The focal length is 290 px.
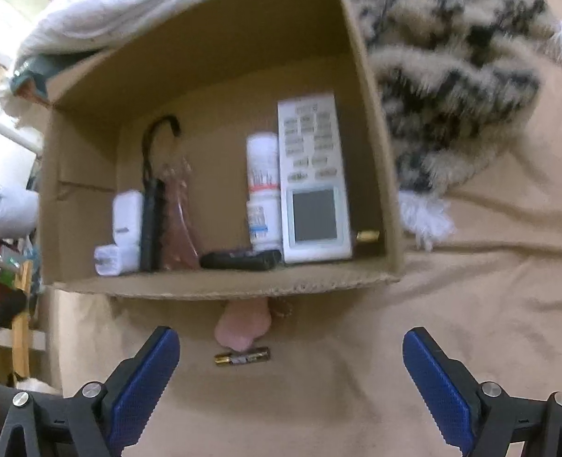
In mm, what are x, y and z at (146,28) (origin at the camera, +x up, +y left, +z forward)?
(145, 97, 152)

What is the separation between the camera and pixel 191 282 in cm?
16.9

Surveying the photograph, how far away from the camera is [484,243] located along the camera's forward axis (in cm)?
16.0

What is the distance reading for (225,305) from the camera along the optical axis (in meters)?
0.22

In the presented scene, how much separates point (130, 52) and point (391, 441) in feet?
1.12

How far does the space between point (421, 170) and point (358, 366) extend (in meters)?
0.14

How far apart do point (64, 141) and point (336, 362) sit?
318mm

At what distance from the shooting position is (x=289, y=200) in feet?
0.62

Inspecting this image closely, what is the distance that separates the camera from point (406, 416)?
0.14 metres

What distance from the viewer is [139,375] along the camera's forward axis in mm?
74

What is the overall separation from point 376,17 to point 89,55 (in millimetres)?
601

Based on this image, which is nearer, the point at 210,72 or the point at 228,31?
the point at 228,31

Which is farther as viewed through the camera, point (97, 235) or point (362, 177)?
point (97, 235)

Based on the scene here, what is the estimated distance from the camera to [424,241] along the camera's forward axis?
17.5 cm

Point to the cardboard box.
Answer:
(220, 286)

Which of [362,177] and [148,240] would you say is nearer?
[362,177]

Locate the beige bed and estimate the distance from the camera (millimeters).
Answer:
[503,300], 144 millimeters

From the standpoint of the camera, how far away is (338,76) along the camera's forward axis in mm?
209

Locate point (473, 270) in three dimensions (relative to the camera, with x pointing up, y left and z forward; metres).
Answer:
(-0.026, -0.129, 0.159)
